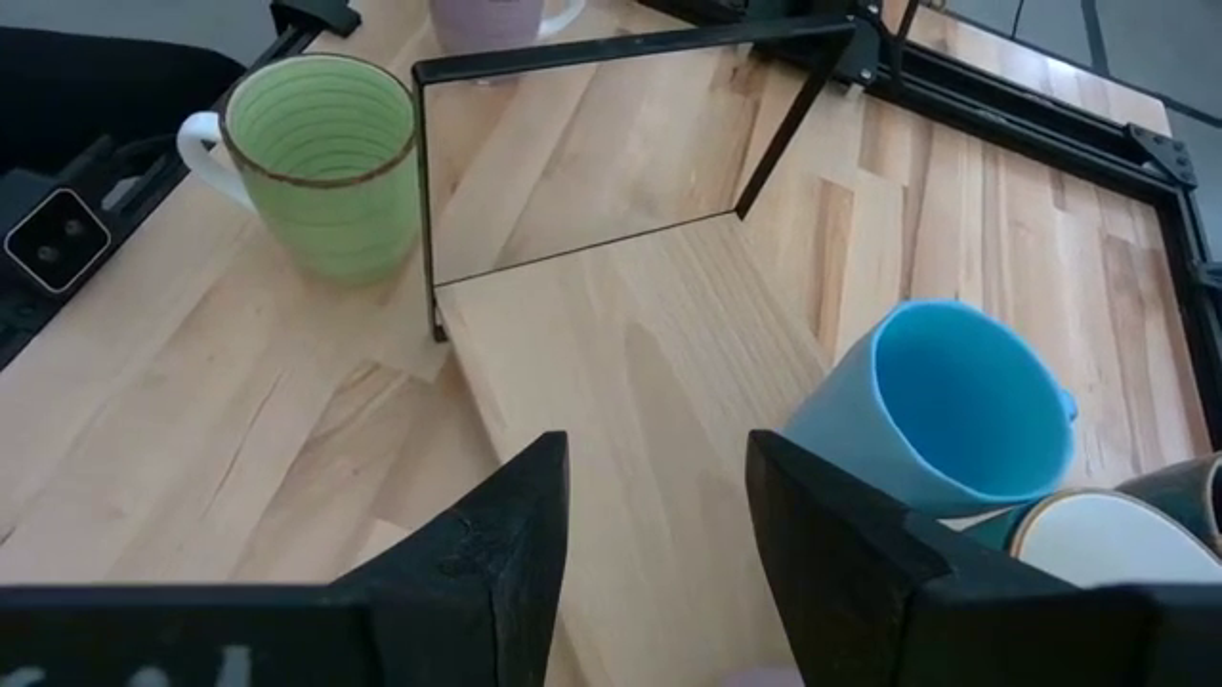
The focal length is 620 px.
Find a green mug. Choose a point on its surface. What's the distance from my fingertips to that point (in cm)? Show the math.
Where the fingertips would meet: pixel (666, 452), depth ≈ 10.9 cm
Green mug: pixel (327, 163), depth ≈ 33.6 cm
Forward = object depth - fingertip depth = 33.6 - 10.9 = 22.7 cm
Right of the fingertips ≈ -16.3 cm
Down from the fingertips ≈ -11.9 cm
Total distance = sqrt(forward^2 + right^2 + down^2) = sqrt(22.7^2 + (-16.3)^2 + (-11.9)^2) = 30.4 cm
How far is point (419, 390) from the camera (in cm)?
34.6
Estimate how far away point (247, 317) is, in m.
0.344
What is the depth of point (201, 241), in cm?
36.0
